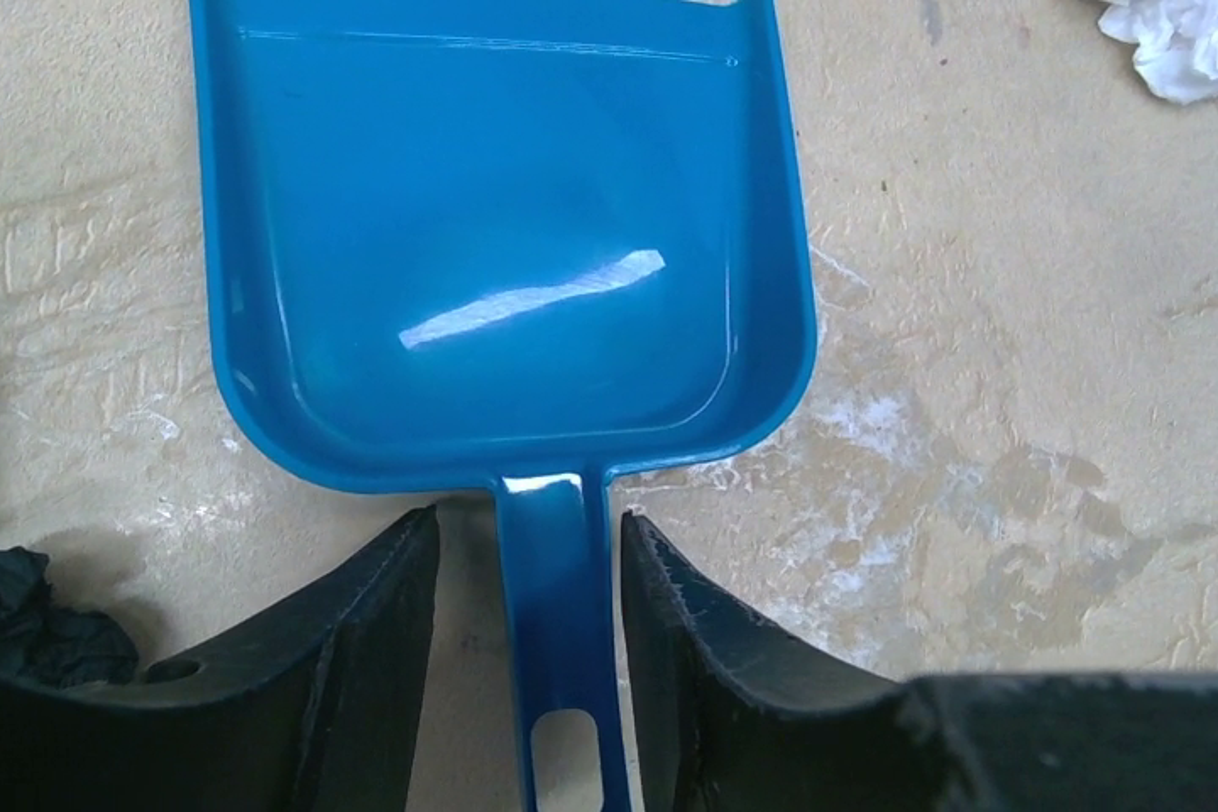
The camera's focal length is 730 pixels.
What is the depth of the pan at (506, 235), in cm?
14.1
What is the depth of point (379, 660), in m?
0.098
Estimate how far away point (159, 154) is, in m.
0.148
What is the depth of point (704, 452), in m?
0.143
